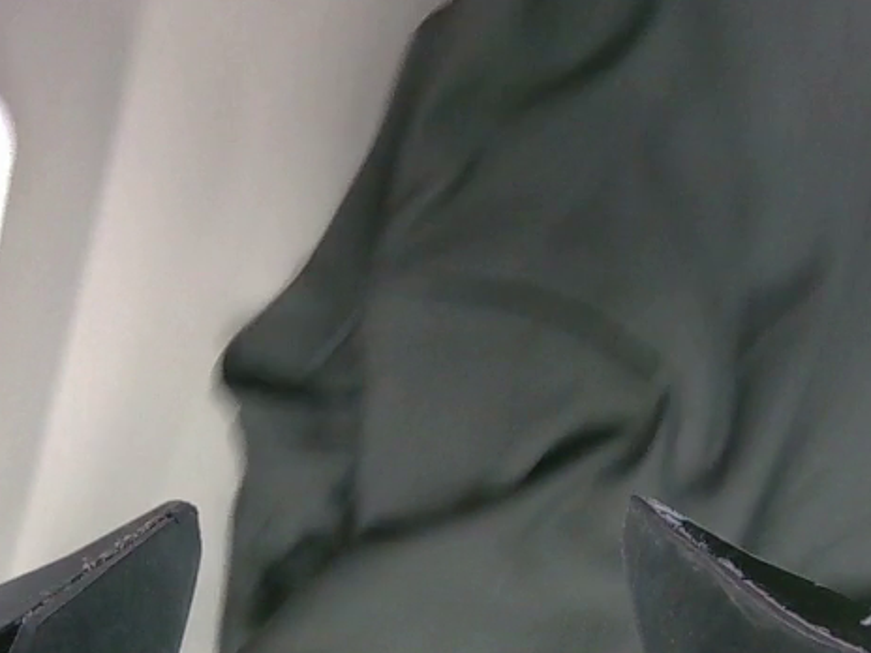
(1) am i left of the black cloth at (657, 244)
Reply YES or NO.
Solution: YES
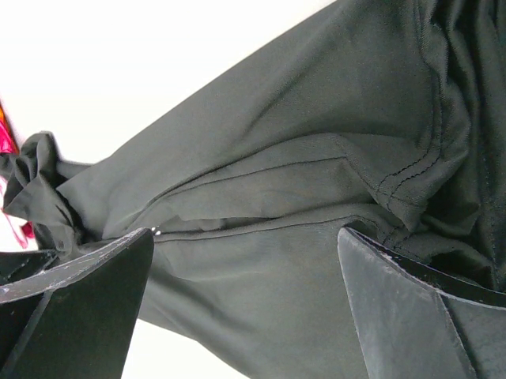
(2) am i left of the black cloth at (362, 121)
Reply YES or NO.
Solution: YES
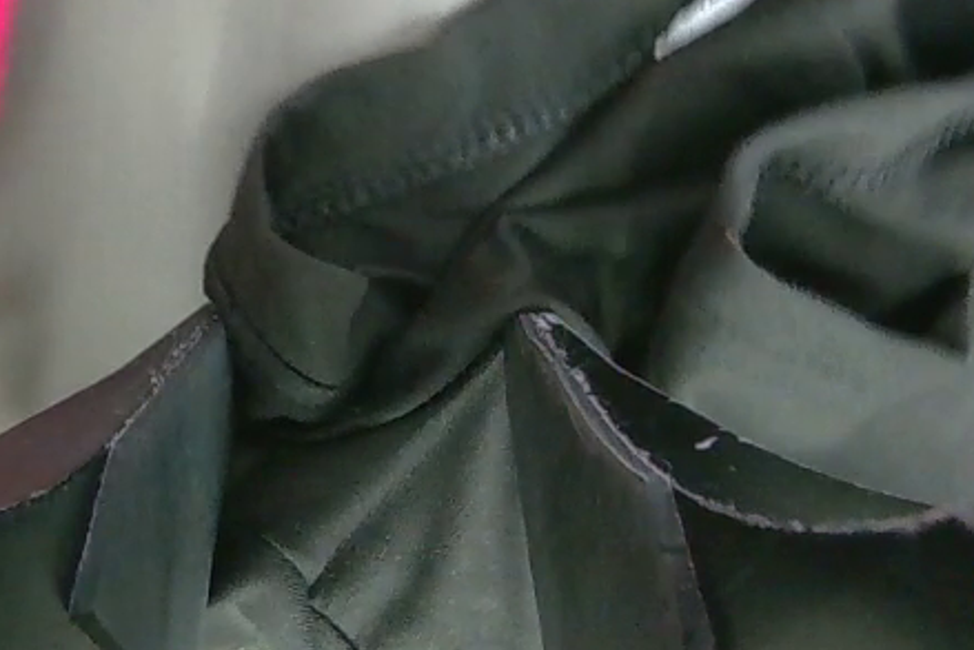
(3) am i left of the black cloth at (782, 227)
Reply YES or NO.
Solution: YES
